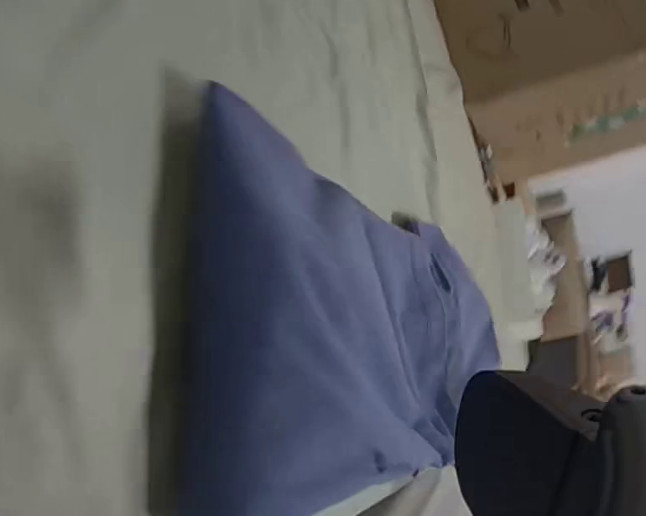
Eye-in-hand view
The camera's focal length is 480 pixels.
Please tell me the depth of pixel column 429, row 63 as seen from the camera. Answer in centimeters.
Roughly 68.1cm.
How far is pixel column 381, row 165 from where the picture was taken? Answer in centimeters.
Roughly 37.8cm.
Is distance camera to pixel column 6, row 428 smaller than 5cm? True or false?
False.
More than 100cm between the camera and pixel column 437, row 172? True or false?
False.
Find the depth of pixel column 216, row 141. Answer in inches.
Roughly 6.8in.
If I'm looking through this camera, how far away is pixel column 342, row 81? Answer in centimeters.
Roughly 33.9cm.
